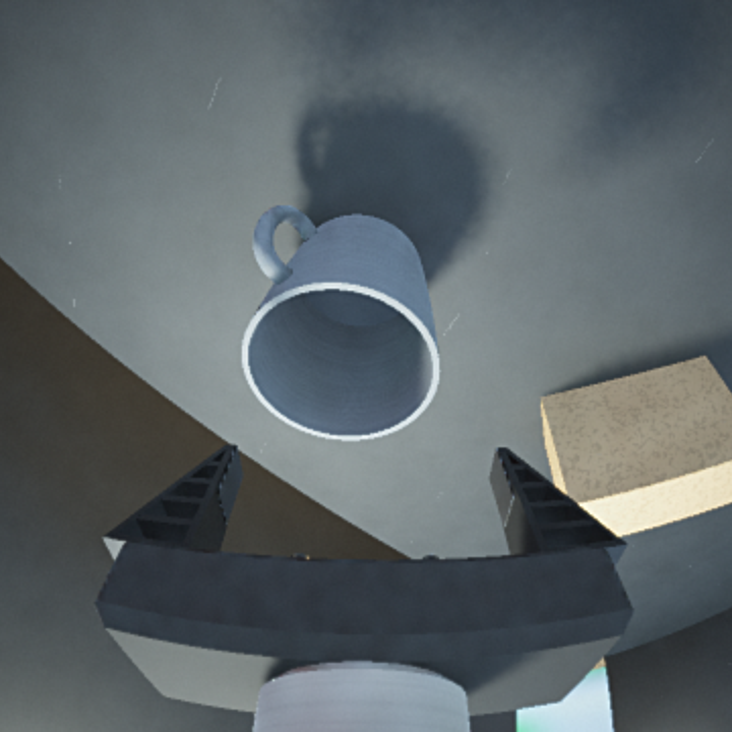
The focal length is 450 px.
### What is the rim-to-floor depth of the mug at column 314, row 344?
About 10.0 centimetres

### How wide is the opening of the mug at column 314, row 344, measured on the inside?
About 9.1 centimetres

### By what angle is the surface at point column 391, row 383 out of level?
About 87°

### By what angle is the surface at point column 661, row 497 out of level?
About 0°

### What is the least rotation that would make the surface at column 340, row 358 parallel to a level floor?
About 86°

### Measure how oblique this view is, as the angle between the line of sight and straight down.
About 39°

